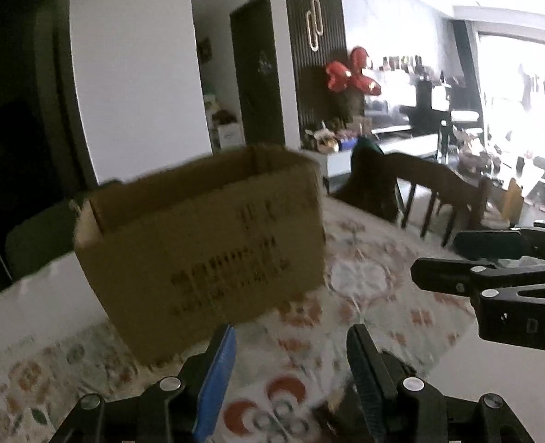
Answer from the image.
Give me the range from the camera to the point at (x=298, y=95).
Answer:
2410 mm
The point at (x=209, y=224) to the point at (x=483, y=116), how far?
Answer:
4831 mm
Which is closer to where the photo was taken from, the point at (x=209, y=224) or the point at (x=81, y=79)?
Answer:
The point at (x=209, y=224)
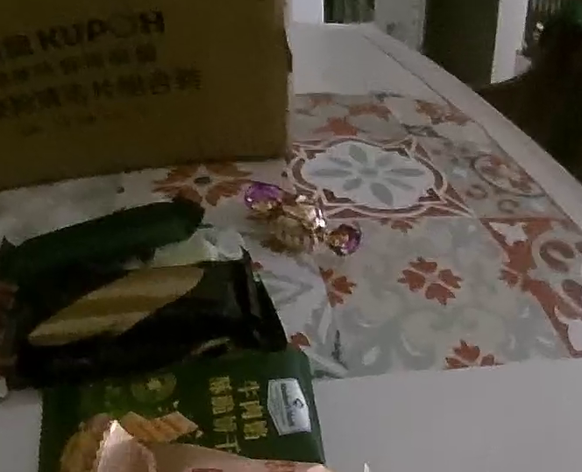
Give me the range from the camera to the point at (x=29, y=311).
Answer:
178 mm
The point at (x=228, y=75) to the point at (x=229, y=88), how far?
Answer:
8 mm
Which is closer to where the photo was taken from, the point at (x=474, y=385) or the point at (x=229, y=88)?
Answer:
The point at (x=474, y=385)
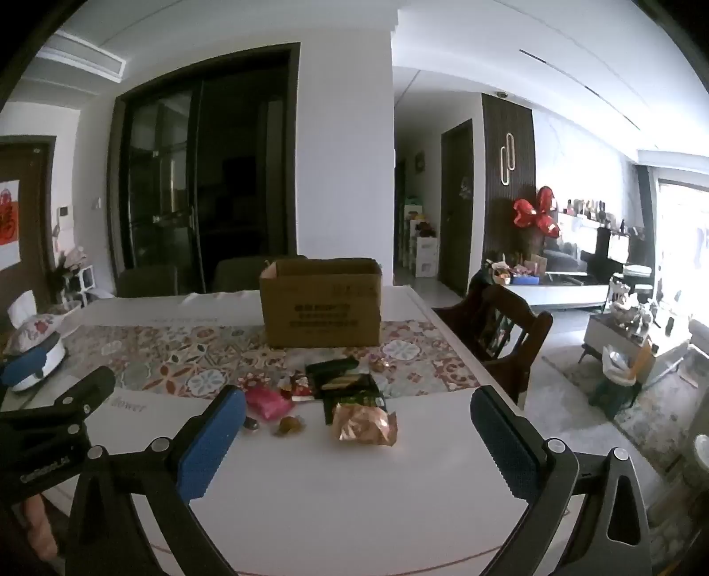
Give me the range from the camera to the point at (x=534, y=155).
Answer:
2179 mm
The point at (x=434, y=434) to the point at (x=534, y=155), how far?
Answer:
3149 mm
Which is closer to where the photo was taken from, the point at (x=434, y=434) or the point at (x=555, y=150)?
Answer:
The point at (x=434, y=434)
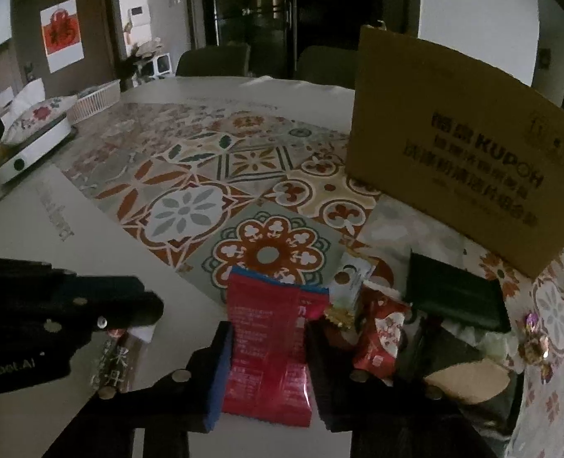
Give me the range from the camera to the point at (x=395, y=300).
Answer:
134 mm
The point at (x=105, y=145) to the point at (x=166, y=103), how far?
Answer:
220 mm
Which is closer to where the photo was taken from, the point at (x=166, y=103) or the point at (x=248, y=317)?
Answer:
The point at (x=248, y=317)
